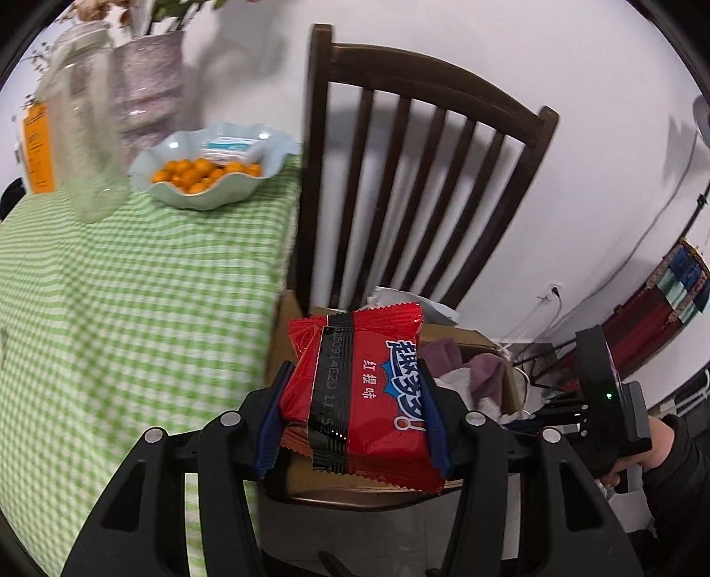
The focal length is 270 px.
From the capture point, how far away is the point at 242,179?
0.241 m

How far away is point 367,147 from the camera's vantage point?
368 mm

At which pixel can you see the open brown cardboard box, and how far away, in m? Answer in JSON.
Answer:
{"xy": [484, 344], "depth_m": 0.399}

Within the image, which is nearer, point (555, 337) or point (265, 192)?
point (265, 192)

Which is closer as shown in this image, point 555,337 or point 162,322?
point 162,322

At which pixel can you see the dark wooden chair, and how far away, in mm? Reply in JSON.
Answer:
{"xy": [422, 176], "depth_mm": 384}

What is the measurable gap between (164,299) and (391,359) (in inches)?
7.89

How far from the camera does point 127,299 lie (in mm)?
186

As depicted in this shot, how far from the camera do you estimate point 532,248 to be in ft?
2.177

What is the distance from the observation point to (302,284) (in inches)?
20.51

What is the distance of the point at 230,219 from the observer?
27.6 centimetres

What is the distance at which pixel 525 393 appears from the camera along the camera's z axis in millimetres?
1016

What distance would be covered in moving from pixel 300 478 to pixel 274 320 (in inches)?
5.35

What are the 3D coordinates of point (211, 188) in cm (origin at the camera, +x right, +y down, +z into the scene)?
(-13.4, -10.5, 22.1)

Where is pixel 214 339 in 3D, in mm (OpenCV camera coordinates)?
(-103, 31, 187)

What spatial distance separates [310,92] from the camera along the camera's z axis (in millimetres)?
278

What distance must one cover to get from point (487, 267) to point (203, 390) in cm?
77.6

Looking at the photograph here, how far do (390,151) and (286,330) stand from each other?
0.964 ft

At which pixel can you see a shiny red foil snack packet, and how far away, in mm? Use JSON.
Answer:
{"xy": [362, 391], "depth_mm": 96}

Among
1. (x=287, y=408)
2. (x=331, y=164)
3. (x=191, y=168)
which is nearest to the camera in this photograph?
(x=287, y=408)

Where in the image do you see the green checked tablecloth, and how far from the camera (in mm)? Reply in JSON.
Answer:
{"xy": [133, 289], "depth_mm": 194}
